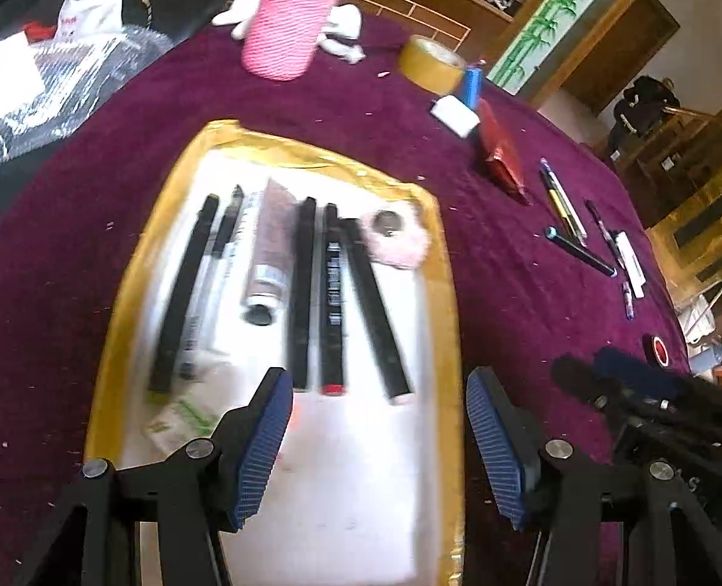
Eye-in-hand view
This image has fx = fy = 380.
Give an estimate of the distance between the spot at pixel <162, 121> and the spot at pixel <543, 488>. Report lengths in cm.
34.8cm
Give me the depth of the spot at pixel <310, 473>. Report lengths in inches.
7.5in
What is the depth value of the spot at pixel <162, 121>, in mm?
266mm
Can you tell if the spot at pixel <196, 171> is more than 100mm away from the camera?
yes
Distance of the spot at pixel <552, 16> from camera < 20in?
no
